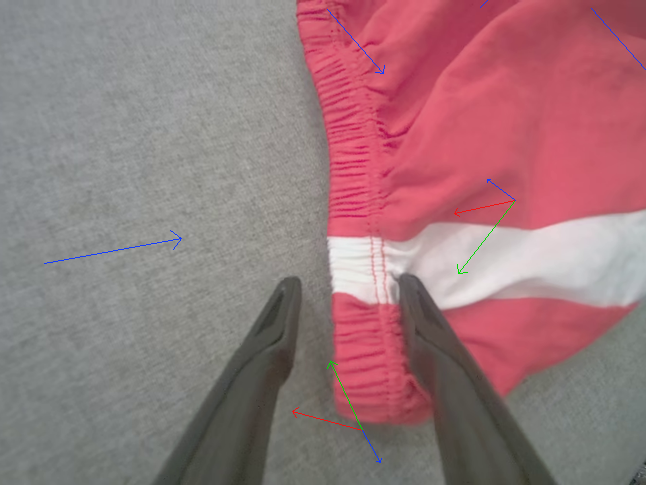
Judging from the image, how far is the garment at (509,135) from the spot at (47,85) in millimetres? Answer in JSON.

{"value_mm": 165}

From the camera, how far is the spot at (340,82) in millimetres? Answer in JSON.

{"value_mm": 126}

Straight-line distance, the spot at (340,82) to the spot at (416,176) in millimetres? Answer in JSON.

{"value_mm": 51}

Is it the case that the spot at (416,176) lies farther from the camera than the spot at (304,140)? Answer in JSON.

{"value": false}

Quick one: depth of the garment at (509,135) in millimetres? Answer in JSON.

{"value_mm": 112}

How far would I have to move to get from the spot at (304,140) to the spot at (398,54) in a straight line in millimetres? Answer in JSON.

{"value_mm": 47}

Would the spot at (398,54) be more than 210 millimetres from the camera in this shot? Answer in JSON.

{"value": false}

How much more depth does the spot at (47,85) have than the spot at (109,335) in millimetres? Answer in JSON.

{"value_mm": 30}

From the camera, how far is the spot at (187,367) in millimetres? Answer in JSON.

{"value_mm": 93}

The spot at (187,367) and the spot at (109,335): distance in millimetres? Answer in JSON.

{"value_mm": 23}

